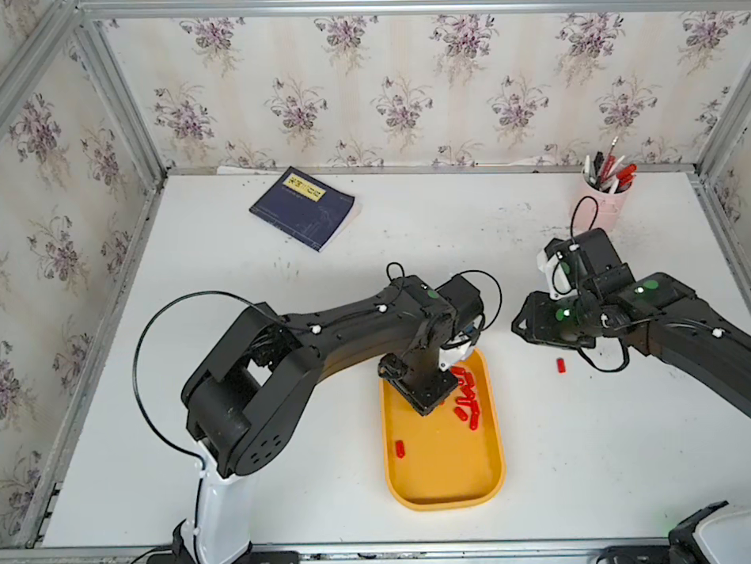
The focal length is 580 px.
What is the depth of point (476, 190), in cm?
120.9
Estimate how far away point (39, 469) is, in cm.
87.9
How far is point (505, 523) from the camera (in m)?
0.808
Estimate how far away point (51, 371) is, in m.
0.929
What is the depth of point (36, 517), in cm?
84.0
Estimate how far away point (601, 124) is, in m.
1.205
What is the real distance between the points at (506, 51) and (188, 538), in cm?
90.0
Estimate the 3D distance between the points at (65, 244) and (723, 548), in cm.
101.9
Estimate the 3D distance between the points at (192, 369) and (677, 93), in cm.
102.4
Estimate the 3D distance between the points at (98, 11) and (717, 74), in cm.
110.7
